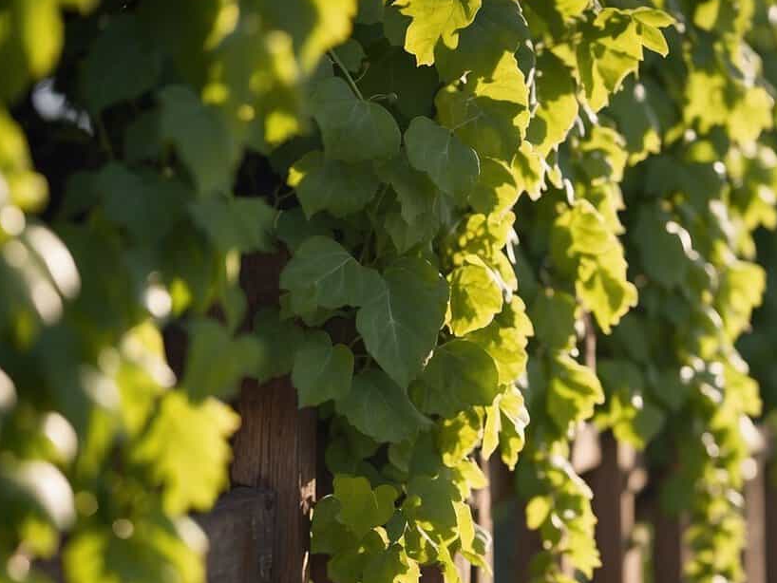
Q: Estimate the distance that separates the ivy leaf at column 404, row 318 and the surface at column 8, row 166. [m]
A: Best guess: 0.400 metres.
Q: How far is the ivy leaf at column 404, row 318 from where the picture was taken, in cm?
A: I'd say 131.6 centimetres.
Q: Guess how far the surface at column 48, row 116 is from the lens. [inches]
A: 51.9 inches from the camera.
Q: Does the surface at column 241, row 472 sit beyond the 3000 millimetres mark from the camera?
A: No.
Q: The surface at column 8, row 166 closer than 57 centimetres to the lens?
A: No.
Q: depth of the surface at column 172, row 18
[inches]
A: The surface at column 172, row 18 sits about 42.9 inches away.
